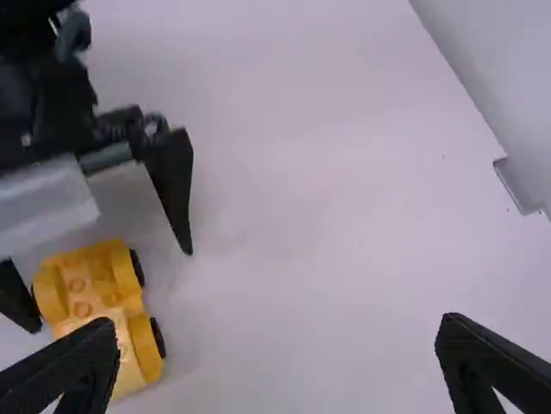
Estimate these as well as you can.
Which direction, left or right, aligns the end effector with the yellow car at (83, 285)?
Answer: left
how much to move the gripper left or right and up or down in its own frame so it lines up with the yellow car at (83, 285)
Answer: left 122 millimeters / down 60 millimeters
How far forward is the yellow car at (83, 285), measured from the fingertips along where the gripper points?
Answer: 97 millimeters
